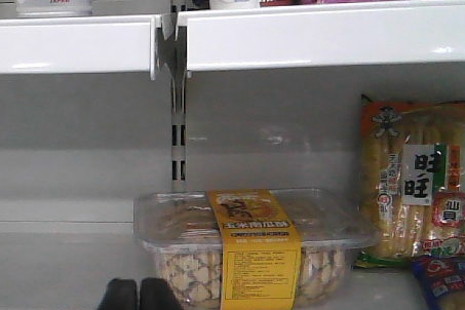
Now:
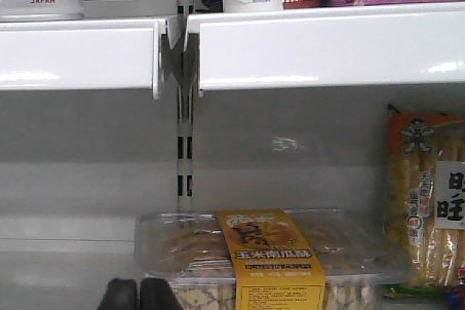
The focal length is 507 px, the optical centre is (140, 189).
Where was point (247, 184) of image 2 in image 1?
[236, 168]
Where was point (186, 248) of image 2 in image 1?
[179, 222]
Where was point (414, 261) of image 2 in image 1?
[384, 234]
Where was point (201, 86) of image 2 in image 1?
[189, 68]
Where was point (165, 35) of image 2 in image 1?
[160, 28]
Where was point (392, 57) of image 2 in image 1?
[336, 45]
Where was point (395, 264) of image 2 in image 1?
[363, 232]
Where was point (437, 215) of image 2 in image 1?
[405, 192]
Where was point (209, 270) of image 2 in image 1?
[200, 238]
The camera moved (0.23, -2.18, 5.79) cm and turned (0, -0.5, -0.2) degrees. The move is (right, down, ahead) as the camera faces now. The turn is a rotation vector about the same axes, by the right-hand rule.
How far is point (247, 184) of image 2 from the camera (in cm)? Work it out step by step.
Match in image 1: (236, 168)
Lens distortion: small
With the camera's turn undone = (236, 168) rotated by (0, 0.5, 0.2) degrees = (241, 168)
Disparity in y = 168 − 184 = -16 px
Pixels from centre = 168 − 189 = -21 px
Depth = (focal length × move down − pixels from centre × move ahead) / disparity = (507 × (-2.18) − (-21) × 5.79) / (-16) = (-1105.26 − (-121.59)) / (-16) = -983.67 / (-16) = 61.5 cm
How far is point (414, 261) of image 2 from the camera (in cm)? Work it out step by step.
Match in image 1: (384, 234)
Lens distortion: small
With the camera's turn undone = (384, 234) rotated by (0, 0.5, 0.2) degrees = (389, 235)
Disparity in y = 235 − 261 = -26 px
Pixels from centre = 235 − 189 = 46 px
Depth = (focal length × move down − pixels from centre × move ahead) / disparity = (507 × (-2.18) − 46 × 5.79) / (-26) = (-1105.26 − 266.34) / (-26) = -1371.6 / (-26) = 52.8 cm
